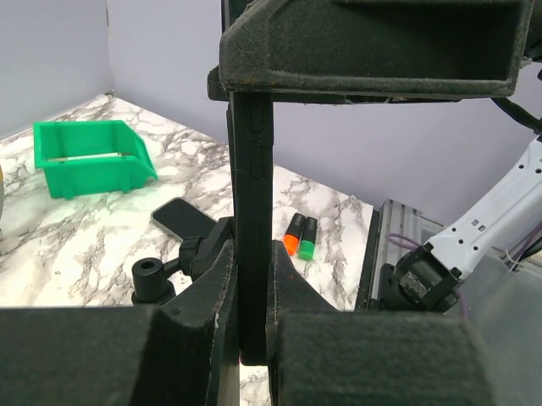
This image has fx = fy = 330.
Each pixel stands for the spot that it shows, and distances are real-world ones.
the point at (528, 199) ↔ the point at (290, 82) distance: 432 mm
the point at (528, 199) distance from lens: 396 mm
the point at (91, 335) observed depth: 33 mm
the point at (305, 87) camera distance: 90 mm
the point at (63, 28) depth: 655 mm
